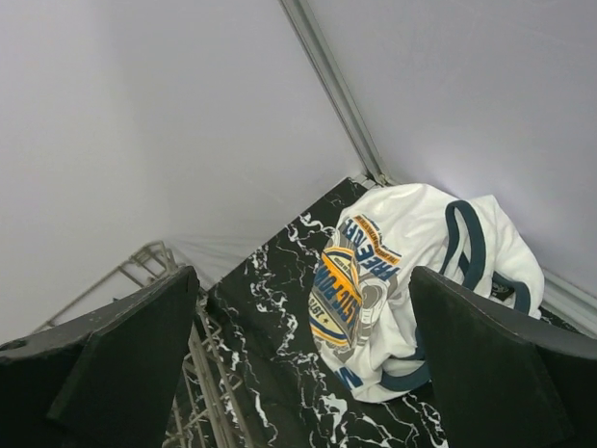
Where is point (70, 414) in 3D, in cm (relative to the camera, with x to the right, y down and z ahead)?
(-4.3, 3.6, 7.1)

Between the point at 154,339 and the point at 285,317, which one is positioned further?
the point at 285,317

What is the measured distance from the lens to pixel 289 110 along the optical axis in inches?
25.35

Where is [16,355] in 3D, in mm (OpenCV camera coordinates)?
(-50, 23, 66)

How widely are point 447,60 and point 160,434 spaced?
15.82 inches

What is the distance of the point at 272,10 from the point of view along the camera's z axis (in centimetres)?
56.2

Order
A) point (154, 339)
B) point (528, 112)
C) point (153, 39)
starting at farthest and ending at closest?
point (153, 39) > point (528, 112) > point (154, 339)

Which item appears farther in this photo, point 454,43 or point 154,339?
point 454,43

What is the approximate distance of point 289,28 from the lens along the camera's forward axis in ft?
1.91

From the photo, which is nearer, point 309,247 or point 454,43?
point 454,43

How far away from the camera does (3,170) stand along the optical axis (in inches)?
20.03

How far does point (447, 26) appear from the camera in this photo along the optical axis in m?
0.35

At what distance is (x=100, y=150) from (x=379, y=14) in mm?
420

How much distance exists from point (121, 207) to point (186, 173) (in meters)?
0.11

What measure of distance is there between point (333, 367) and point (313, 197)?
14.43 inches

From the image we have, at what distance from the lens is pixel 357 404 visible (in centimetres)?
44.7

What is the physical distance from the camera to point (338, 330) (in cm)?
49.3

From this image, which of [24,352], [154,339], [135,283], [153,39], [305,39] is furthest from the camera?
[135,283]

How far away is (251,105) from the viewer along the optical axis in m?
0.61

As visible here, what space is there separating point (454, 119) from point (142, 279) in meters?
0.56

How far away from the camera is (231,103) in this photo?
59.8 cm

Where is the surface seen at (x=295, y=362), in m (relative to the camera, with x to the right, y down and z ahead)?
(-0.005, 0.196, 0.530)

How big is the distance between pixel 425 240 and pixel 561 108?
0.21m
